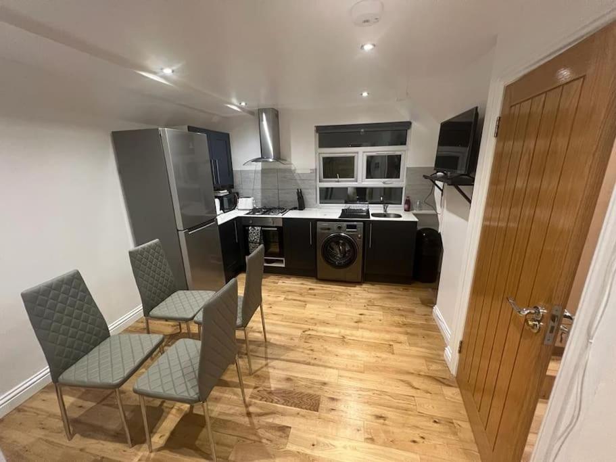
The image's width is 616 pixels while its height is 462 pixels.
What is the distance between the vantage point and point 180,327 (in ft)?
7.88

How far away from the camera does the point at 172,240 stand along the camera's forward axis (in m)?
2.55

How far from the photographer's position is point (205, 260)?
283cm

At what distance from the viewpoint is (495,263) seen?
1.31 meters

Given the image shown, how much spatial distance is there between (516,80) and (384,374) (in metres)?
2.03

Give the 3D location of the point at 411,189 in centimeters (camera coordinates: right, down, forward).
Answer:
(144, -58, 344)

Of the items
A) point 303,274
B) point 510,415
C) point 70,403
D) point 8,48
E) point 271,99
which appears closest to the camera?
point 510,415

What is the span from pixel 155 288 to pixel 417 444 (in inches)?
83.3

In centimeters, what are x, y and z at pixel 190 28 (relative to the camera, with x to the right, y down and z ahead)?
(-64, -110, 134)

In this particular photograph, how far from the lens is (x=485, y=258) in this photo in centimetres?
144

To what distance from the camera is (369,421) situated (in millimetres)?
1581

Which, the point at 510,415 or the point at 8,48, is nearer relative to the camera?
the point at 510,415

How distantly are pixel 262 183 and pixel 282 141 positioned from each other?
72 cm

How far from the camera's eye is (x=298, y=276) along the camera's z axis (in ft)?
11.7

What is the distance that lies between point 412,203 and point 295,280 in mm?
1973

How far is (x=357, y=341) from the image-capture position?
89.6 inches

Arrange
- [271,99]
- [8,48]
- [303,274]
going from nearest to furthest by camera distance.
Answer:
[8,48], [271,99], [303,274]

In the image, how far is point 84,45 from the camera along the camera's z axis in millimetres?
1484

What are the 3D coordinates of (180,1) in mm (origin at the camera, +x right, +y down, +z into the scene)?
(-571, -1033, 1109)

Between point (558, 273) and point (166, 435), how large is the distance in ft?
7.11

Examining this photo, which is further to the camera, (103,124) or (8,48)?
(103,124)

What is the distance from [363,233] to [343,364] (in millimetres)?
1599

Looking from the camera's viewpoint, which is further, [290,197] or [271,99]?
[290,197]
